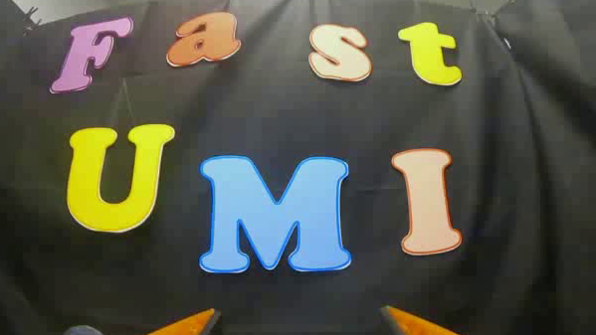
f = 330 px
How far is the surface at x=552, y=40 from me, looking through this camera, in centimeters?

around 62.9 cm

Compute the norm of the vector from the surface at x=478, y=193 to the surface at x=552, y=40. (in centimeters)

around 55.8 cm

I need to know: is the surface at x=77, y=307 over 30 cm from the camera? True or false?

true

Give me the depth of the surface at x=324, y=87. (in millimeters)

around 851 mm

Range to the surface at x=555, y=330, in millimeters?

around 510 mm

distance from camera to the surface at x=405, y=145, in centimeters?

around 80.8 cm

